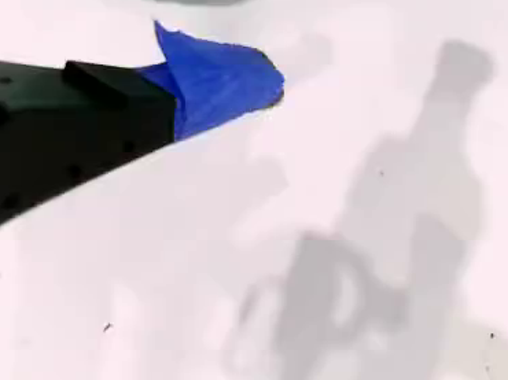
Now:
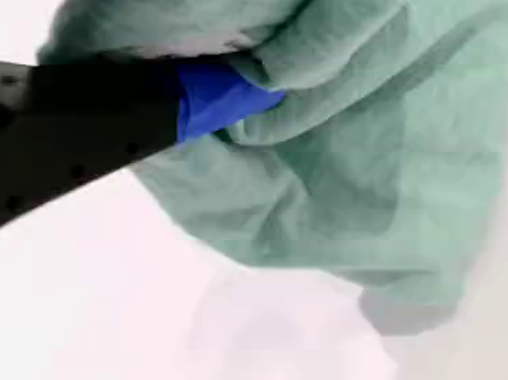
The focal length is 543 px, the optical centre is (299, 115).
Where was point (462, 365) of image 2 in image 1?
[321, 126]
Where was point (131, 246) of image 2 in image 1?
out of view
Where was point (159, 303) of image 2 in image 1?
[101, 51]
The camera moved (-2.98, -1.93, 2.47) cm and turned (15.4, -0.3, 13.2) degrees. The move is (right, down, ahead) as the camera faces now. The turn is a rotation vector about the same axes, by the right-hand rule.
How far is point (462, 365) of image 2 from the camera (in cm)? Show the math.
Same point in image 1: (321, 126)
Lens distortion: small
With the camera's turn undone = (321, 126) rotated by (-15.4, 0.3, -13.2) degrees = (344, 269)
Shift in x = 344 − 462 = -118 px
Pixels from centre = 344 − 299 = 45 px
Depth = (focal length × move right − pixels from centre × move ahead) ÷ shift = (543 × (-2.98) − 45 × 2.47) ÷ (-118) = (-1618.14 − 111.15) ÷ (-118) = -1729.29 ÷ (-118) = 14.7 cm
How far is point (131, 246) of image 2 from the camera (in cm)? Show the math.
Same point in image 1: out of view, so can't triangulate
Depth ≈ 24.2 cm
